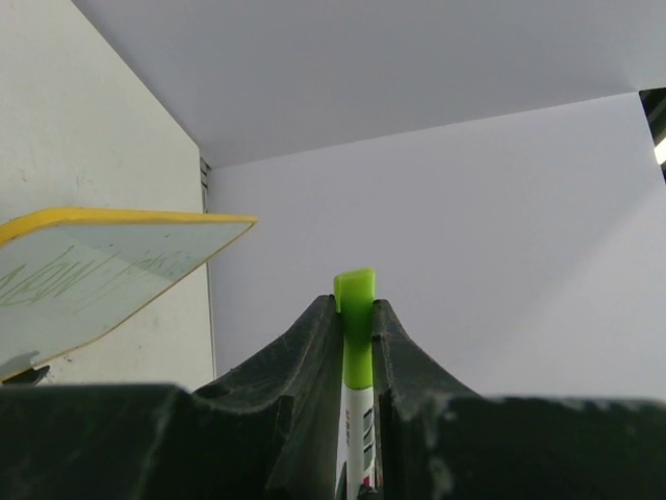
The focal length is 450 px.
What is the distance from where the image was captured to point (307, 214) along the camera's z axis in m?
0.952

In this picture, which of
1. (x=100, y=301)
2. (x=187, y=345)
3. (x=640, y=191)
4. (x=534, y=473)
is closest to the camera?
(x=534, y=473)

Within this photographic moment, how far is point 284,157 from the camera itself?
3.300 feet

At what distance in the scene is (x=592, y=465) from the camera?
0.096 feet

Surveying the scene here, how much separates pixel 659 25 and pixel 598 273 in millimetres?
443

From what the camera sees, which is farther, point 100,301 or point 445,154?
point 445,154

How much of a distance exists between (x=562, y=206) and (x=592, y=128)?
19.1cm

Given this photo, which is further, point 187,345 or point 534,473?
point 187,345

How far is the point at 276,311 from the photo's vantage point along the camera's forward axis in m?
0.892

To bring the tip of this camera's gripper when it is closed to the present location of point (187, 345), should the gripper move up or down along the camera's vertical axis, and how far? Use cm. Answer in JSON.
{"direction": "down", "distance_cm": 12.9}

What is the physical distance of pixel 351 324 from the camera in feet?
0.466

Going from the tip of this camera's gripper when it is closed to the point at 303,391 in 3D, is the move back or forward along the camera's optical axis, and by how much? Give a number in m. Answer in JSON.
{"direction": "back", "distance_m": 0.070}

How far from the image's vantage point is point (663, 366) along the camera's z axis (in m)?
0.763

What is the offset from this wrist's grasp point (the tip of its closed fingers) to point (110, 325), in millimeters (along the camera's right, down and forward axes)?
(-219, 54, 297)

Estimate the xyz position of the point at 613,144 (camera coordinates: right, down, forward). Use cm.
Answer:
(58.2, -22.0, 88.6)

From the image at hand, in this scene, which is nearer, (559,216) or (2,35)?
(2,35)

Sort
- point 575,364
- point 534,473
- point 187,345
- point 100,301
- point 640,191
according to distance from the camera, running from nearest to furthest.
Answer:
point 534,473 → point 100,301 → point 187,345 → point 575,364 → point 640,191

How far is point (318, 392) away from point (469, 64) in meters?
0.812

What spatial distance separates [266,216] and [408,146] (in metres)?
0.337

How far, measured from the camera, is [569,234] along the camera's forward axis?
0.853m

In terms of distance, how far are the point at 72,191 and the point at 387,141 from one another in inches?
25.02

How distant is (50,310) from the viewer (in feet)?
0.909

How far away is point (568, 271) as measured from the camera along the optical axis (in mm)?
835

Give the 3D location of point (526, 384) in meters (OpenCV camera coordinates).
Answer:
(0.350, 0.244, 0.784)

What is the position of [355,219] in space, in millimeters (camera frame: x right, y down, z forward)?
(48, -63, 932)

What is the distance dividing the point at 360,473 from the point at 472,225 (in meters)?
0.792

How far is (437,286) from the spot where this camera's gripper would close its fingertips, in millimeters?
741
